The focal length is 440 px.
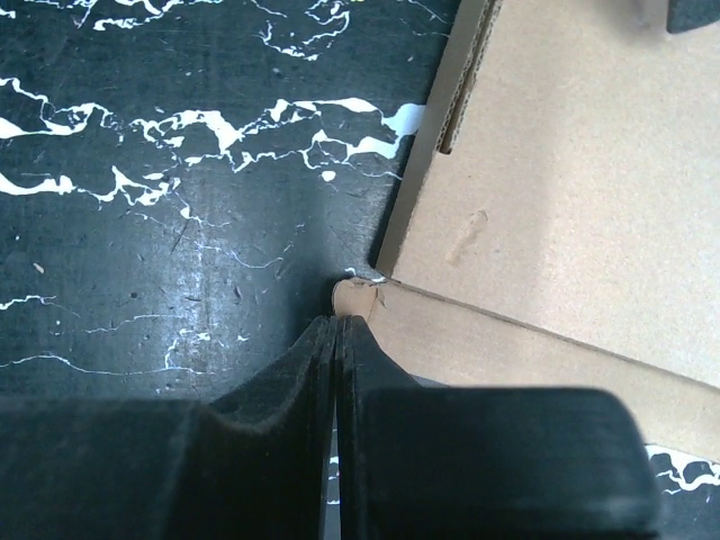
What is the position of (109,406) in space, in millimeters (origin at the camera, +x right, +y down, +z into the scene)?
(-20, 10, 34)

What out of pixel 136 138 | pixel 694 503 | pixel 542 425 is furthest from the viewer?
pixel 694 503

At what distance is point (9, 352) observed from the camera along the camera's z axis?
0.152 metres

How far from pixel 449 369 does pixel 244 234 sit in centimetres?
9.1

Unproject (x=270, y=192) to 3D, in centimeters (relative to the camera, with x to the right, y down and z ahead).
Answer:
(-3.2, -2.9, 15.7)

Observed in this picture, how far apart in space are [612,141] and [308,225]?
11.9 centimetres

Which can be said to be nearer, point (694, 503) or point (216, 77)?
point (216, 77)

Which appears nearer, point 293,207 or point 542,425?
point 542,425

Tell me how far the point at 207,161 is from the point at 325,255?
0.053 meters

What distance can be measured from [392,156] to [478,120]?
0.114ft

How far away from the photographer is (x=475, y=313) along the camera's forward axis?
16.9 centimetres

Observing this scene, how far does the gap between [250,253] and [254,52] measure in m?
0.070

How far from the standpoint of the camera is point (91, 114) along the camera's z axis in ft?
0.486

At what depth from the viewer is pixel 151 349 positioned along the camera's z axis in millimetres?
157

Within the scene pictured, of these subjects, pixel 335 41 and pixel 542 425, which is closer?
pixel 542 425

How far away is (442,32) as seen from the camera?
158mm

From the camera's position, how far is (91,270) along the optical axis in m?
0.153

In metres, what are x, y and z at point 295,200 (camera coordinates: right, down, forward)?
(-0.023, -0.026, 0.158)

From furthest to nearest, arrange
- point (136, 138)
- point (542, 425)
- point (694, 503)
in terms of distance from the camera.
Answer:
point (694, 503) → point (136, 138) → point (542, 425)

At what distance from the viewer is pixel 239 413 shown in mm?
70

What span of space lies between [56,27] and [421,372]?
0.173 meters

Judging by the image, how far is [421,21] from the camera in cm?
15.7

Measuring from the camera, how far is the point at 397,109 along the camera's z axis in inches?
6.27
